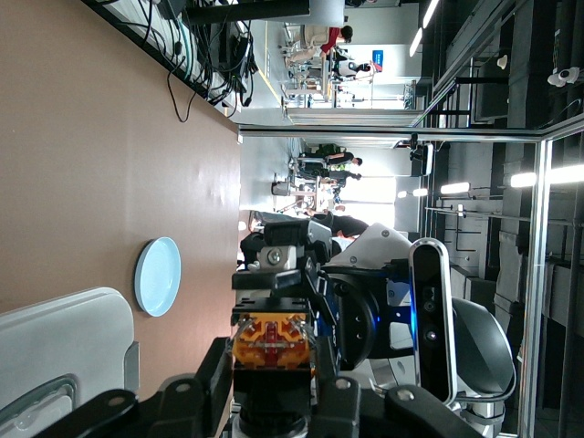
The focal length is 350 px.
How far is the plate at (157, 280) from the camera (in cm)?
84.1
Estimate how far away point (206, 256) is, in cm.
119.4
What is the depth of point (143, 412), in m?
0.111
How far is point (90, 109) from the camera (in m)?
0.613
